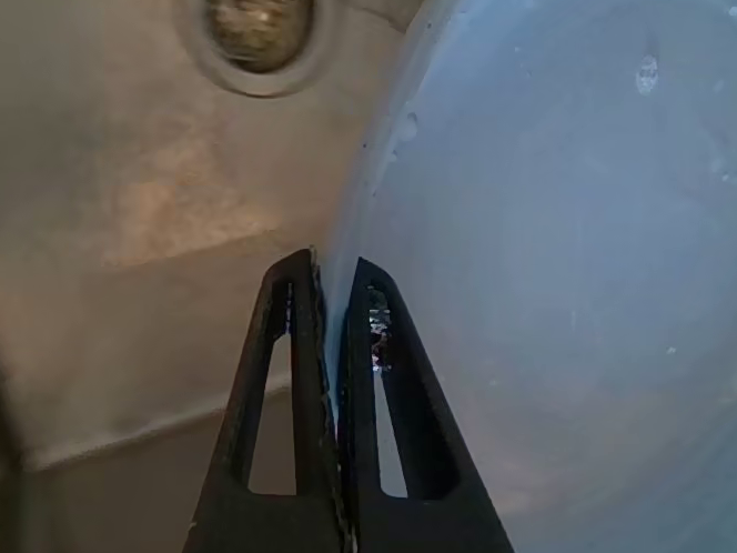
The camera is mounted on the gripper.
point (68, 452) range from camera (centimetres): 48.2
point (235, 203) observed depth (centimetres): 51.6
distance from camera to point (90, 419) (centimetres): 48.7
depth at point (7, 368) (centimetres): 45.7
point (235, 203)–point (40, 293) distance (centimetres): 15.0
camera depth of point (40, 293) (centimetres): 45.8
point (135, 39) observed depth (centimetres): 45.8
range to point (58, 153) (centimetres): 44.6
